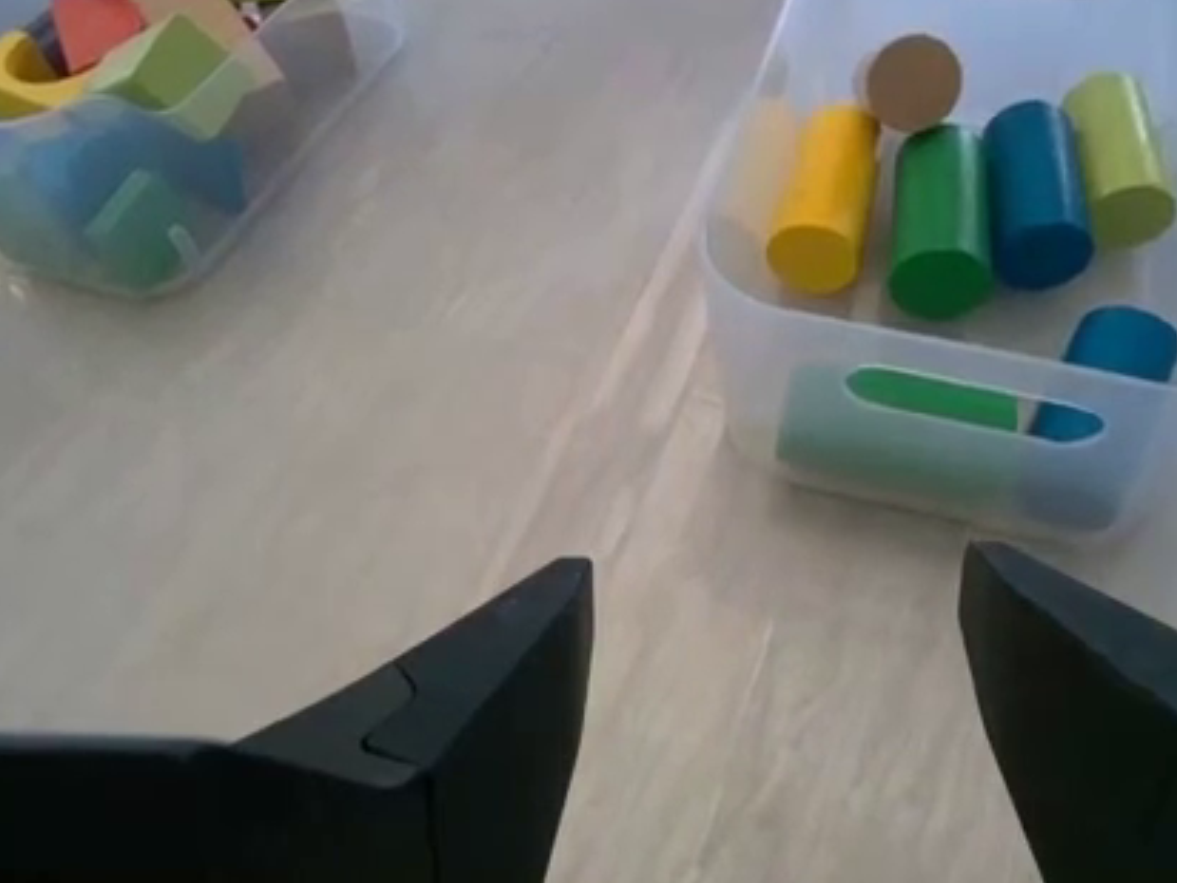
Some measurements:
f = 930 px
Someone wants to drag the blue cylinder at x=1041, y=240 to the yellow cylinder at x=819, y=223. Do they drag it right or left in the picture? Answer in JSON.
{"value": "left"}
Tell me which way the green cylinder at x=941, y=277 should move sideways to be centred in the frame. Answer in JSON.
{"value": "left"}
Is the green cylinder at x=941, y=277 too wide for the jaws at an opening of 1.6 cm? Answer in JSON.
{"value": true}
Is the yellow cylinder at x=819, y=223 narrow enough for the robot's fingers, which open to 6.1 cm? Answer in JSON.
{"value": true}
